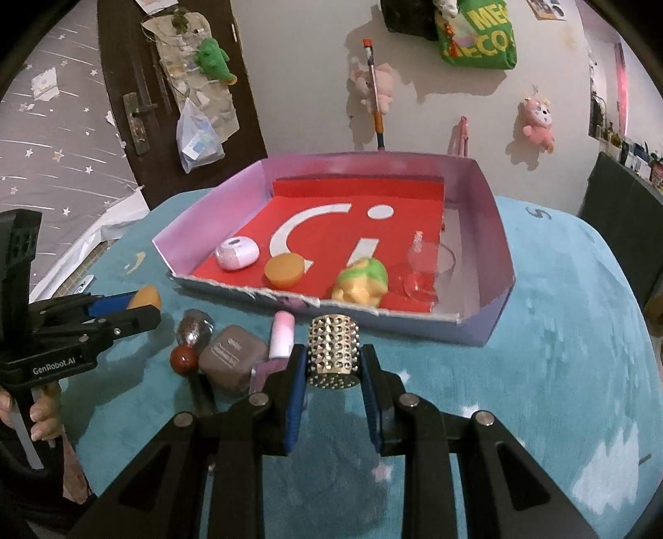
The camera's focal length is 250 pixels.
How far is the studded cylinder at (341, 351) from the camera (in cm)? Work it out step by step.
True size ≈ 2.4 cm
Opposite edges: (308, 351), (359, 352)
Size in pixels = sqrt((359 - 308)^2 + (352 - 351)^2) = 51 px
Depth = focal length * true size / size in pixels = 250 * 2.4 / 51 = 11.8 cm
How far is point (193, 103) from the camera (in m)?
0.710
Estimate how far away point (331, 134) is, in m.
1.125
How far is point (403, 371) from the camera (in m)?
0.159
